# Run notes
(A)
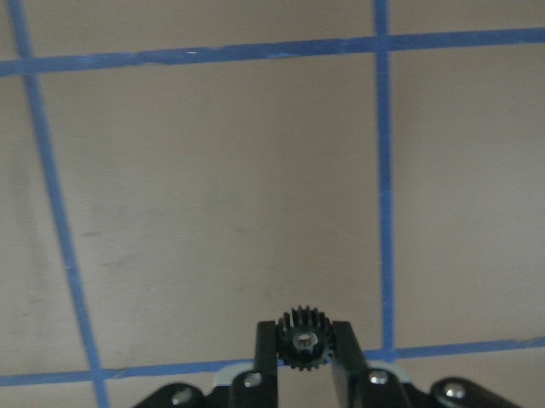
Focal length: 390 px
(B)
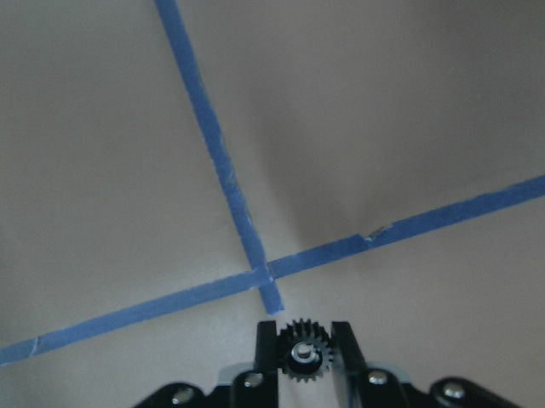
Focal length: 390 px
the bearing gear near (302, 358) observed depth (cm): 15.2
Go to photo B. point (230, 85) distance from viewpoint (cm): 19.6
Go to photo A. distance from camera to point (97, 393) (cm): 32.8
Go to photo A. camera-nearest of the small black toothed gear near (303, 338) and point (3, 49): small black toothed gear near (303, 338)
